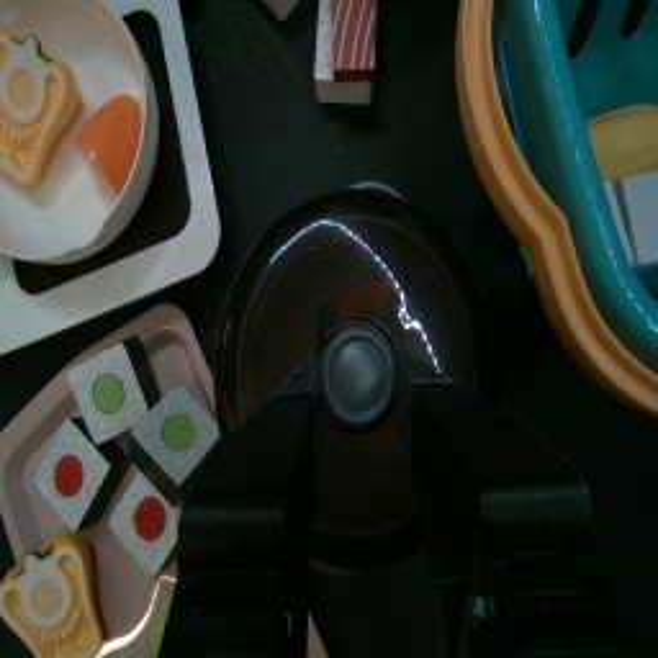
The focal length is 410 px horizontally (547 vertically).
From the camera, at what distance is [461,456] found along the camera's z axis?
0.08 meters

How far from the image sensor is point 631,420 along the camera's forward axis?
235 mm

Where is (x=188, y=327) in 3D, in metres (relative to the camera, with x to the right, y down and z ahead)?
(-0.089, 0.000, 0.252)

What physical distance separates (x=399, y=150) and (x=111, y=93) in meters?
0.18

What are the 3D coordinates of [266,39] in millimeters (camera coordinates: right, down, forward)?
(-45, -150, 280)

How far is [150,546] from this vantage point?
0.22m

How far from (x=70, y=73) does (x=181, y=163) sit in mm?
74

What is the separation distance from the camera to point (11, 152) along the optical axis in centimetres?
23.2

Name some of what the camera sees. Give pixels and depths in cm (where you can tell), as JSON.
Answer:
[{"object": "dark lid", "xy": [348, 322]}, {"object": "blue basket", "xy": [579, 183], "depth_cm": 12.4}]

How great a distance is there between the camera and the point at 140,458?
22.0 cm

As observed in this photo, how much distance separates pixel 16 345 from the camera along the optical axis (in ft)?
0.78

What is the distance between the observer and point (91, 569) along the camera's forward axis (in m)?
0.24

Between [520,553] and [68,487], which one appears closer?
[520,553]

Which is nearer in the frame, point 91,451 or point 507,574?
point 507,574

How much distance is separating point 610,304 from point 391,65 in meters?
0.20

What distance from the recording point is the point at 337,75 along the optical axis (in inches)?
9.58

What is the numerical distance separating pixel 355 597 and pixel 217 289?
164mm
